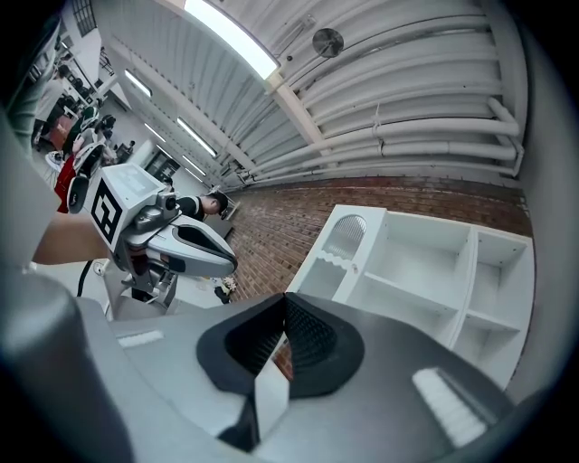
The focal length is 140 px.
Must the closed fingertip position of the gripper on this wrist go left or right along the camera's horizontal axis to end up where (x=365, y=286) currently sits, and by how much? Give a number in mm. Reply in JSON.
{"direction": "right", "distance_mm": 396}

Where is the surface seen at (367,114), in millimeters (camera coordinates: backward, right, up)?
(-980, 761, 1094)

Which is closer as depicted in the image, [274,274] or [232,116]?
[274,274]

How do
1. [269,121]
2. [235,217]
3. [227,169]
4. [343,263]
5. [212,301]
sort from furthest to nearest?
[227,169] > [235,217] > [269,121] > [212,301] > [343,263]

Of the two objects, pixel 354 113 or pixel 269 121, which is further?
pixel 269 121

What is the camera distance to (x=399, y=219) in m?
0.58

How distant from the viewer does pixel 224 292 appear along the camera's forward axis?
4.839 feet

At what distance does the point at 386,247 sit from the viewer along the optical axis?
28.63 inches

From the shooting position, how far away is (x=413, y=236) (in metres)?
0.59

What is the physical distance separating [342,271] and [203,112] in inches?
144.32

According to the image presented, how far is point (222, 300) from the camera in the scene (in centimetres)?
134.8

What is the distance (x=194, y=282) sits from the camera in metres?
1.27

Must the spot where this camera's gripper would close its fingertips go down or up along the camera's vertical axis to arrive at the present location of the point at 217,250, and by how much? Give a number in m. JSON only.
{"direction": "up", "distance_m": 0.025}

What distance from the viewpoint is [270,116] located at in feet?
5.29

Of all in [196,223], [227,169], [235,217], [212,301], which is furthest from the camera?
[227,169]

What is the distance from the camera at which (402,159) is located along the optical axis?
0.86 m

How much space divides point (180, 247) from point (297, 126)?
1.69m

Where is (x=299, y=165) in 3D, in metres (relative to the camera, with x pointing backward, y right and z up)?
(-1.686, 0.149, 0.810)

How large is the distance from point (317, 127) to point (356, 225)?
1.38 meters

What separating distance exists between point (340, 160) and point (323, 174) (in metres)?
0.38

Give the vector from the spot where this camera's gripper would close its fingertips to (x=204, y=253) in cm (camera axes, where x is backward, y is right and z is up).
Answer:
(-2.8, -8.5, 2.5)

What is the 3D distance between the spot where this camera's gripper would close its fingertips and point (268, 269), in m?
1.38

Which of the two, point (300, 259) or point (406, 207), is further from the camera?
point (300, 259)

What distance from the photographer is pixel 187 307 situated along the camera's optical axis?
3.110 feet

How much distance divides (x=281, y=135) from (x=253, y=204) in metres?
1.39

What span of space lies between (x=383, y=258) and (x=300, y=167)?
1.44 metres

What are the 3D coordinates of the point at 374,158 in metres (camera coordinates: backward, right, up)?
(-1.042, 0.772, 0.628)
